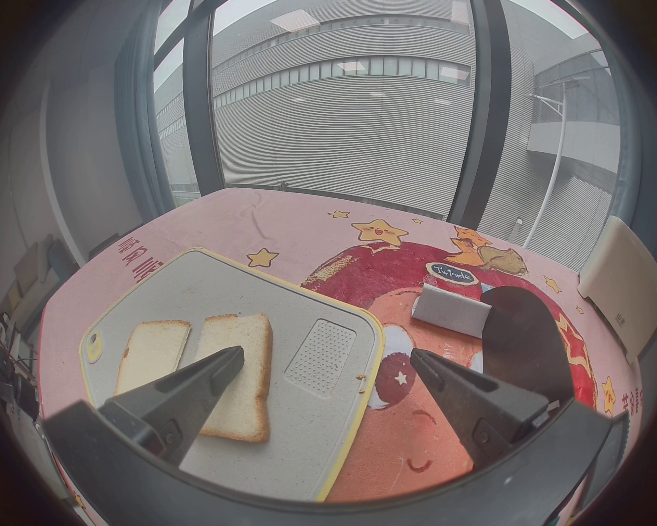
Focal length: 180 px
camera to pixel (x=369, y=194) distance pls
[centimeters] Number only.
75.3
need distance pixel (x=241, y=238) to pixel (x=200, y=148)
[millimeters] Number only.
1177
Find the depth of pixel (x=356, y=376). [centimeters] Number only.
9.6
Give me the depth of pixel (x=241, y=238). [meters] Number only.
0.234
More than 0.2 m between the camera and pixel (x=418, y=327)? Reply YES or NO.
NO.
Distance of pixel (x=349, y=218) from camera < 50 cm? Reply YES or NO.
YES.
